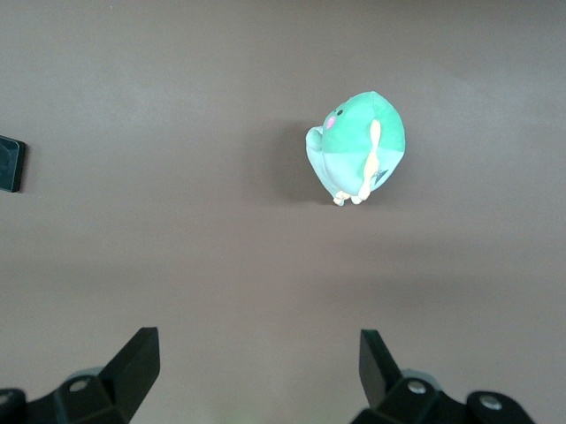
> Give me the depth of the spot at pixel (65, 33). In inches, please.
Approximately 21.0 inches.
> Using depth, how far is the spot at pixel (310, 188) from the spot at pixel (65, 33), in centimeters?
My estimate is 46.2 centimeters.
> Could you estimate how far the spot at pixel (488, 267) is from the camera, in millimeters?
About 608 millimeters.
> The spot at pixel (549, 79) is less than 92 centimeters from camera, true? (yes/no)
Yes
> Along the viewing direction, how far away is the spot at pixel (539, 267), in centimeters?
I'd say 61.1 centimeters.
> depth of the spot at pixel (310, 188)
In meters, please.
I'd estimate 0.581 meters.
